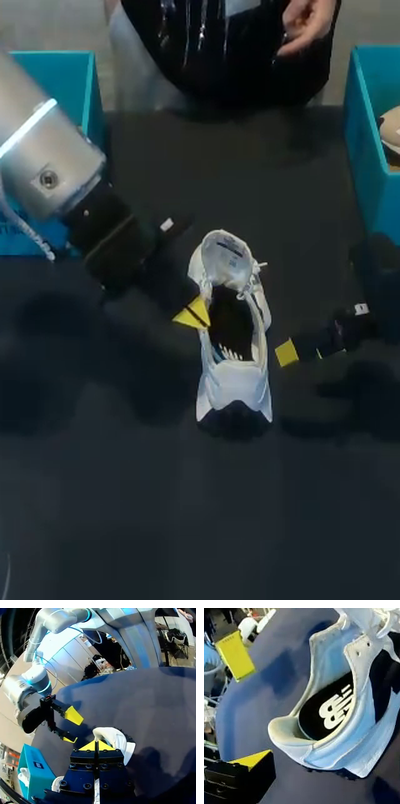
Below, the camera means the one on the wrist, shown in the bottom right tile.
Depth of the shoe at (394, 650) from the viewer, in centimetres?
15.7 centimetres.
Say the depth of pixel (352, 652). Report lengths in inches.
5.5 inches.
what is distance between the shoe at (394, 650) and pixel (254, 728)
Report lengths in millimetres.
404 millimetres.
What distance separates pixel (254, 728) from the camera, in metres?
0.470 metres.
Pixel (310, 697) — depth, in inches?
8.0 inches.
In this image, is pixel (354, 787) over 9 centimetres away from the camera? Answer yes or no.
Yes.
